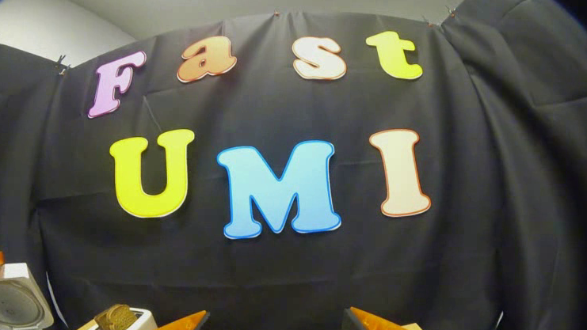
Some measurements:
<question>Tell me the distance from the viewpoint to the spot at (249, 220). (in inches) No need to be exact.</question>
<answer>Estimated at 28 in.</answer>
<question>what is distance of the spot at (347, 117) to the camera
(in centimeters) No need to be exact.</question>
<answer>The depth is 79 cm.</answer>
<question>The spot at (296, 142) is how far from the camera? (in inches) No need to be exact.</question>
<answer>Roughly 30 in from the viewpoint.</answer>
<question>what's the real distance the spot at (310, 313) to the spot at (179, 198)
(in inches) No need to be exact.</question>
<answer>Straight line: 23 in.</answer>
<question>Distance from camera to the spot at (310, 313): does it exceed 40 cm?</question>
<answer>Yes.</answer>
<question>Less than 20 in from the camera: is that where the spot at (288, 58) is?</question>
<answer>No.</answer>
